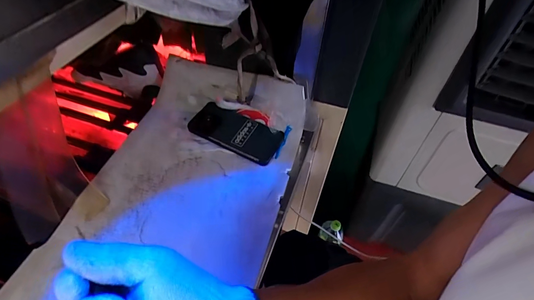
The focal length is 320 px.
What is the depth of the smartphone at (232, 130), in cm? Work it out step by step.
Edge pixels: (194, 115), (278, 154)
Real span parallel to the image plane ≈ 16.6 cm
Span in the image = √((278 − 194)² + (154 − 115)²) = 93 px
Depth = focal length × real span / span in the image = 320 × 16.6 / 93 = 57.1 cm
